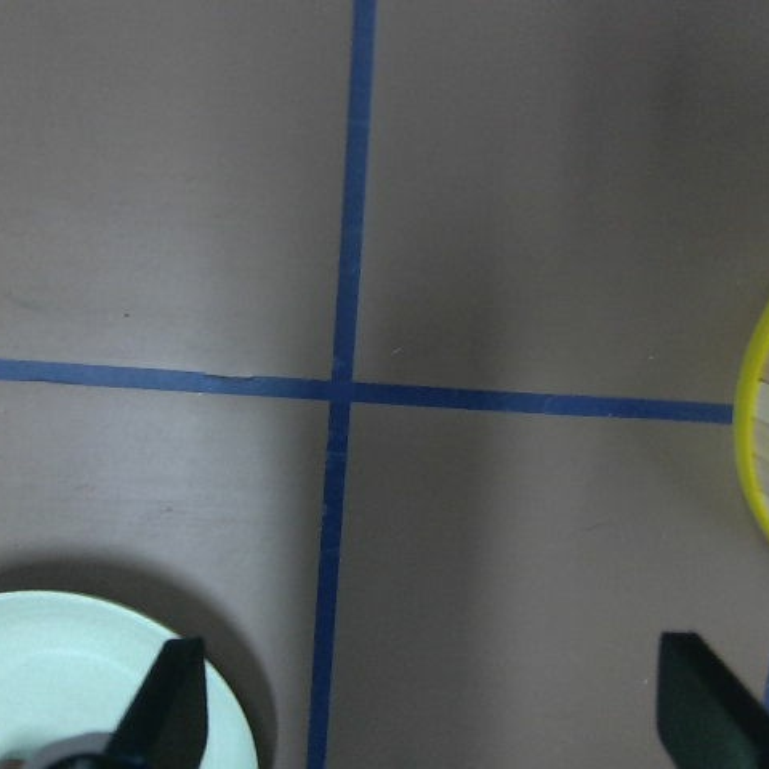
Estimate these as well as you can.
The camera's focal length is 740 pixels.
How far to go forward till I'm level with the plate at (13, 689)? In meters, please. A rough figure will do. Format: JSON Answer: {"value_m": 0.20}
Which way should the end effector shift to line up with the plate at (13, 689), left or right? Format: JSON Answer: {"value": "left"}
